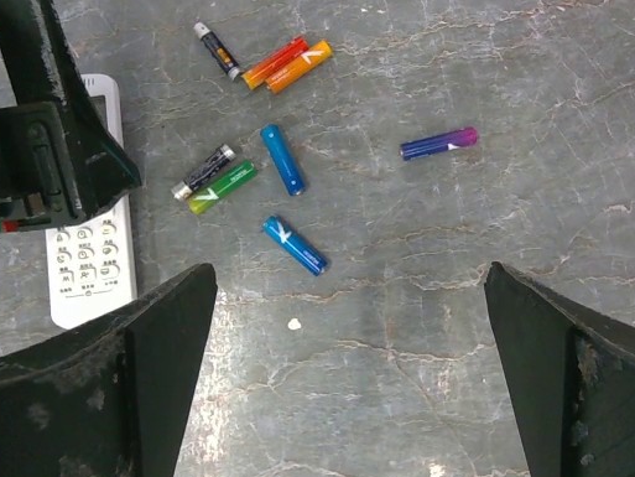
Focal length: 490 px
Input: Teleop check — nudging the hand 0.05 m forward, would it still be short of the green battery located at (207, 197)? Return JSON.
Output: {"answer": true}
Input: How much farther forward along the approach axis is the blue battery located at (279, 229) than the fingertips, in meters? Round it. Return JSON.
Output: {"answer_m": 0.09}
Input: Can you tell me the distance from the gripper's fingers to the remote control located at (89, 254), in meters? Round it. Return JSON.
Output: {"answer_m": 0.18}
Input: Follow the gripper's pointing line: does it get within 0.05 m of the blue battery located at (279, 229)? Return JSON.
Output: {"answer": false}
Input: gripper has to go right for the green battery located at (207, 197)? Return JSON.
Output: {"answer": false}
